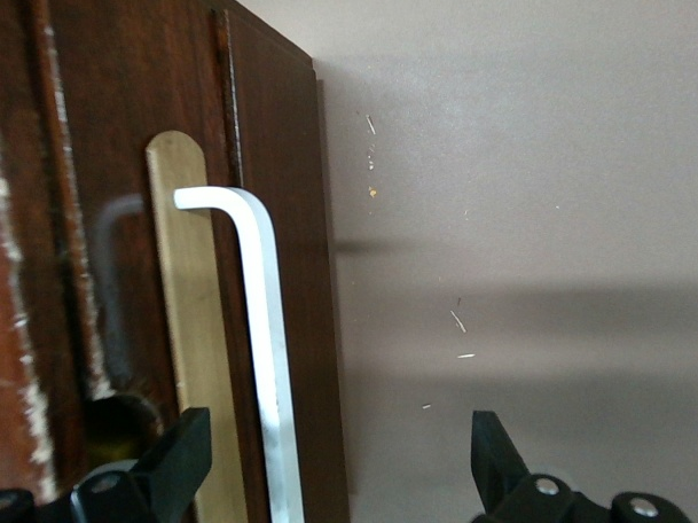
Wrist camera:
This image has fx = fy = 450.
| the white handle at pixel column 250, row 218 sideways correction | Left by 3.1 cm |
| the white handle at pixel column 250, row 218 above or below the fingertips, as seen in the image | Above |
